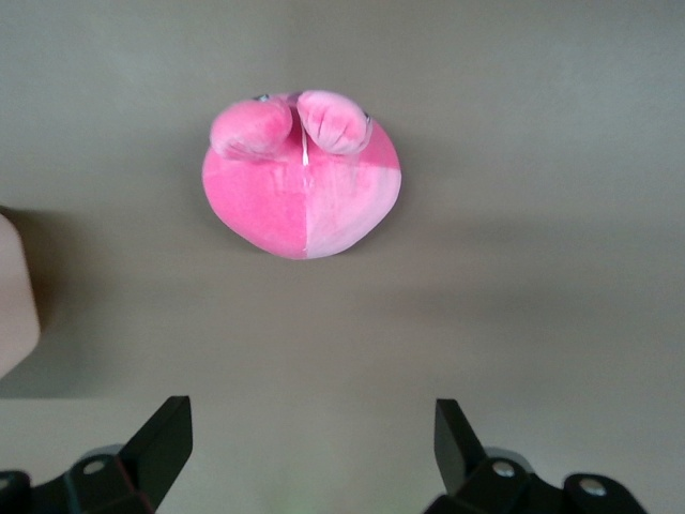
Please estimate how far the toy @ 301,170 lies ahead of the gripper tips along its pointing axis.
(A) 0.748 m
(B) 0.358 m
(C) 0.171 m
C
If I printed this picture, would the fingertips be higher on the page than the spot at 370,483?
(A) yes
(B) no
A
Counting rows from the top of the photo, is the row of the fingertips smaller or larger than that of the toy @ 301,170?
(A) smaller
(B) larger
B
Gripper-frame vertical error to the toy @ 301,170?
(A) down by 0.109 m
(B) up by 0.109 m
B
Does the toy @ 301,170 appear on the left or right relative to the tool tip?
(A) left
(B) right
A
